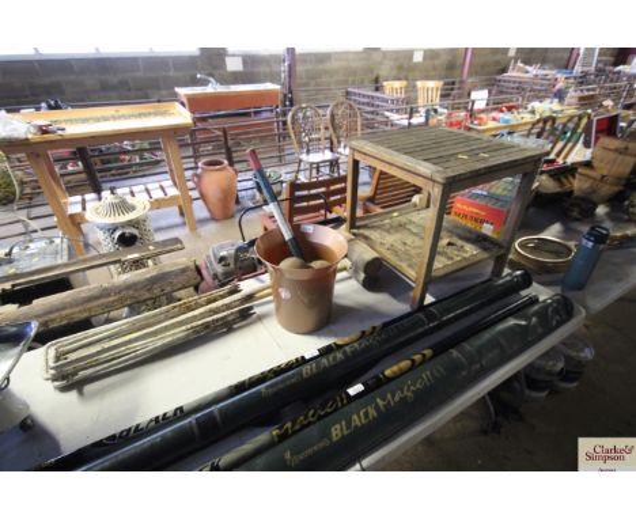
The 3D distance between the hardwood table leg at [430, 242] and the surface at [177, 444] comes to 2.9 feet.
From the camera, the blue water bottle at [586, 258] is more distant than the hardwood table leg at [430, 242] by 0.7 feet.
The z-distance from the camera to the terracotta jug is 10.7 feet.
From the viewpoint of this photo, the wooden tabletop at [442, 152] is 4.2 feet away.
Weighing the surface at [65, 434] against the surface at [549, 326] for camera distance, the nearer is the surface at [65, 434].
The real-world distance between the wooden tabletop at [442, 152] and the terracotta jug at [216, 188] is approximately 7.6 feet.
